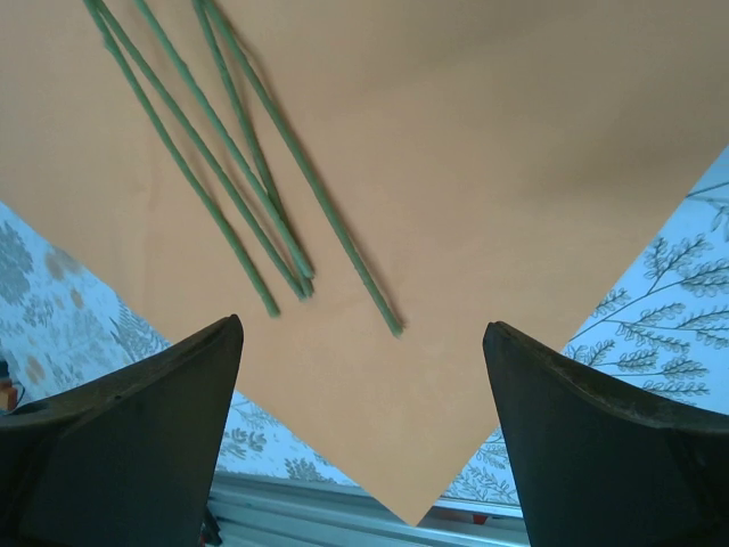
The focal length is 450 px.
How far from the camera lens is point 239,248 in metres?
0.287

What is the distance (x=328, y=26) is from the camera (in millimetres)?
201

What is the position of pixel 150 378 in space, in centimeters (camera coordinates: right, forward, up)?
(-4.4, 9.2, -2.2)

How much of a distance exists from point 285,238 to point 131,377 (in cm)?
17.5

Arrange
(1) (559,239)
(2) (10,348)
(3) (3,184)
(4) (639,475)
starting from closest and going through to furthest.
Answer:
(4) (639,475) → (1) (559,239) → (3) (3,184) → (2) (10,348)

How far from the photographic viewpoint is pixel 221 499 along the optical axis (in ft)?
1.559

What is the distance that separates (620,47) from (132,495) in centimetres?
18.9

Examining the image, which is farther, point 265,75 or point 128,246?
point 128,246

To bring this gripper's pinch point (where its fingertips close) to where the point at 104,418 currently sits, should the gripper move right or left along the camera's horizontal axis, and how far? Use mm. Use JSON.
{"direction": "left", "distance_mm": 41}

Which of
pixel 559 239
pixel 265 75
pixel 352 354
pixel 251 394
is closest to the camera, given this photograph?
pixel 559 239

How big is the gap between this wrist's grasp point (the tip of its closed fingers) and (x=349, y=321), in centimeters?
12.2

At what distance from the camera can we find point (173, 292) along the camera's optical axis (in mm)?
353

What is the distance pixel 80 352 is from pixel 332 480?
1.113 feet

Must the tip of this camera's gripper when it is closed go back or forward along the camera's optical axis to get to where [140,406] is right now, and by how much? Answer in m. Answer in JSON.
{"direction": "back", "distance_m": 0.066}

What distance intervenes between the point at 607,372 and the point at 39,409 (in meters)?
0.209

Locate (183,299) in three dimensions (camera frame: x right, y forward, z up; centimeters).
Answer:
(-14.3, 34.9, -2.1)

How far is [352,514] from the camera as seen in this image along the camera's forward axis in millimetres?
360

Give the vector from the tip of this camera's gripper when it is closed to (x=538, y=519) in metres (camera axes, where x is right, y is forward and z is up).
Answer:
(0.042, -0.046, -0.038)

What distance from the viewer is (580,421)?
0.272 feet

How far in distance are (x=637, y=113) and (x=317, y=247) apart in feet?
0.545

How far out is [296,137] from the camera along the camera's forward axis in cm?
23.5

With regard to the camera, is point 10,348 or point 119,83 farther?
point 10,348

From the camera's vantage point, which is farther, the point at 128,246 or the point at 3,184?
the point at 3,184

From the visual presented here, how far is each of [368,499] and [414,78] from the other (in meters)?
0.303

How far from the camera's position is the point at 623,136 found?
6.39 inches

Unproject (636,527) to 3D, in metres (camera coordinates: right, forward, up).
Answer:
(0.042, 0.069, -0.040)

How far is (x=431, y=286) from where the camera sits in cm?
23.1
